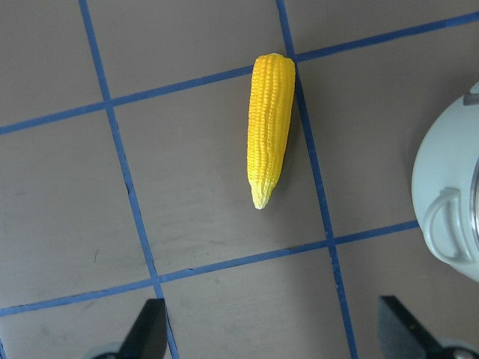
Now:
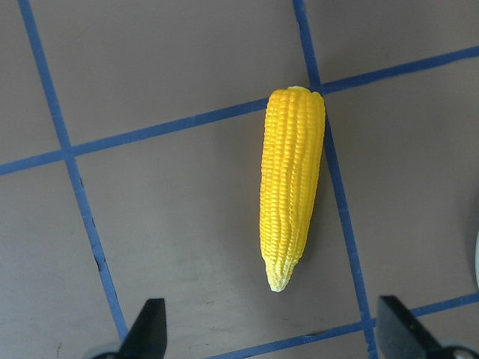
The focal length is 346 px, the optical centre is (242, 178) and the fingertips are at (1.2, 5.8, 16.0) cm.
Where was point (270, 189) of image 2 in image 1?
[254, 127]
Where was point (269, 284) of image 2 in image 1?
[254, 203]
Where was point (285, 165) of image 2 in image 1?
[264, 109]
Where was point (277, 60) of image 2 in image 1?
[262, 36]
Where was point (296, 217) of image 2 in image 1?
[272, 148]
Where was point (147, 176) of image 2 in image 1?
[165, 123]
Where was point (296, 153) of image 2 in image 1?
[272, 100]
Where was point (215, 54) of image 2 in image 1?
[217, 32]
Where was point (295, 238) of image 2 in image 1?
[271, 164]
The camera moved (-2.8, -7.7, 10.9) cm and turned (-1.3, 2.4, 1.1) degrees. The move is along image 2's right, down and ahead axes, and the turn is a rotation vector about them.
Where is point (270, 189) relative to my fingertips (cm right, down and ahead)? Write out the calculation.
In image 1: (254, 127)
Lens distortion: small
Corrected for the turn = (254, 127) rotated by (1.3, -2.4, -1.1) degrees = (238, 119)
Parallax in y = 119 - 189 = -70 px
Pixels from centre = 119 - 178 = -59 px
Depth = (focal length * move down - pixels from centre * move ahead) / parallax = (346 * (-7.7) - (-59) * 10.9) / (-70) = (-2664.2 - (-643.1)) / (-70) = -2021.1 / (-70) = 28.9 cm
Right of the camera = (x - centre x) * depth / focal length = (270 - 242) * 28.9 / 346 = 2.3 cm
Down from the camera = (y - centre y) * depth / focal length = (189 - 178) * 28.9 / 346 = 0.9 cm
Offset = (right, down, depth) - fingertips = (2.3, 0.9, 28.9) - (1.2, 5.8, 16.0) = (1.1, -4.9, 12.9) cm
Between the fingers? no
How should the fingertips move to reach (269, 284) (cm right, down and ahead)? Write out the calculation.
In image 1: (254, 203)
Lens distortion: small
Corrected for the turn = (254, 203) rotated by (1.3, -2.4, -1.1) degrees = (240, 195)
Parallax in y = 195 - 284 = -89 px
Pixels from centre = 195 - 178 = 17 px
Depth = (focal length * move down - pixels from centre * move ahead) / parallax = (346 * (-7.7) - 17 * 10.9) / (-89) = (-2664.2 - 185.3) / (-89) = -2849.5 / (-89) = 32.0 cm
Right of the camera = (x - centre x) * depth / focal length = (269 - 242) * 32.0 / 346 = 2.5 cm
Down from the camera = (y - centre y) * depth / focal length = (284 - 178) * 32.0 / 346 = 9.8 cm
Offset = (right, down, depth) - fingertips = (2.5, 9.8, 32.0) - (1.2, 5.8, 16.0) = (1.3, 4.0, 16.0) cm
Between the fingers? no
